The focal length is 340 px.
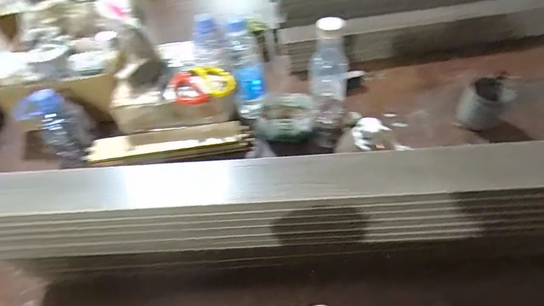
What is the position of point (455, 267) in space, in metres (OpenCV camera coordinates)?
(0.251, 0.156, 0.466)

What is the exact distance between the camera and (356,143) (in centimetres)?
54.9

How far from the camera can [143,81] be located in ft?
2.241

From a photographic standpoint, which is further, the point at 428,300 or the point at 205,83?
the point at 205,83

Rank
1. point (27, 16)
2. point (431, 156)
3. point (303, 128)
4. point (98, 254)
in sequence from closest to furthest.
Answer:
point (431, 156) → point (98, 254) → point (303, 128) → point (27, 16)

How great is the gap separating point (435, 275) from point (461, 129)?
0.324 m

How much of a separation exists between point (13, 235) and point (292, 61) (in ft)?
2.056

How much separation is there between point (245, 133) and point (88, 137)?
1.014ft

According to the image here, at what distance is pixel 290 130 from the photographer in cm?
63.9

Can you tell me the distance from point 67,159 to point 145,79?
219 millimetres

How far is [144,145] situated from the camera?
26.26 inches

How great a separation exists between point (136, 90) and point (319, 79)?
14.21 inches

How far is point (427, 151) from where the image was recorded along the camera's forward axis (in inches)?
16.84

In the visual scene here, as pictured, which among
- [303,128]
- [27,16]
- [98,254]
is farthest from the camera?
[27,16]

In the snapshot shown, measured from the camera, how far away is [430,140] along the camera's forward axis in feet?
2.318

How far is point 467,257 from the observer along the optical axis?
1.485 ft

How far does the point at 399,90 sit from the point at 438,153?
0.330m

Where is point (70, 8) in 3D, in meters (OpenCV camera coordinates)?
(-0.502, -0.360, 0.849)

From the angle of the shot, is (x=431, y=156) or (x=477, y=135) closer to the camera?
(x=431, y=156)

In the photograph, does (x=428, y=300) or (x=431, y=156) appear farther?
(x=428, y=300)

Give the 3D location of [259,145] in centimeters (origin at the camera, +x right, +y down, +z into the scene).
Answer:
(-2.5, -1.6, 68.7)

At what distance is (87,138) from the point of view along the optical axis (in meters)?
0.670

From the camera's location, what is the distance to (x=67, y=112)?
0.646 metres
